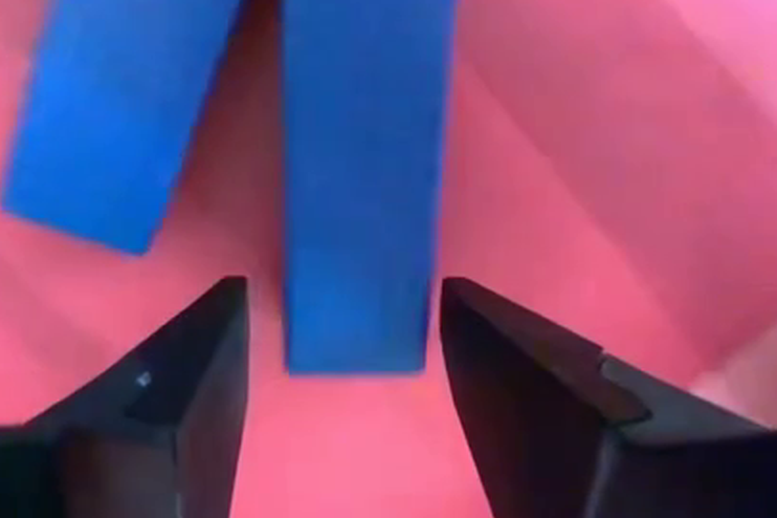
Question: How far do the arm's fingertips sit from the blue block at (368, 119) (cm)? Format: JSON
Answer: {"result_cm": 3.5}

